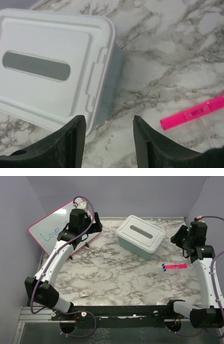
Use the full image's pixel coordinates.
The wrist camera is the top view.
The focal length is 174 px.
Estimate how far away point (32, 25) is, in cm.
33.7
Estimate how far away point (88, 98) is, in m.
0.286
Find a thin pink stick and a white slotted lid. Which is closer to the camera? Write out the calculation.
Thin pink stick: pixel (200, 110), depth ≈ 35.9 cm
White slotted lid: pixel (47, 66), depth ≈ 31.8 cm
Comparison: 31.8 < 35.9
Closer: white slotted lid
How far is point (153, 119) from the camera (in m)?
0.401
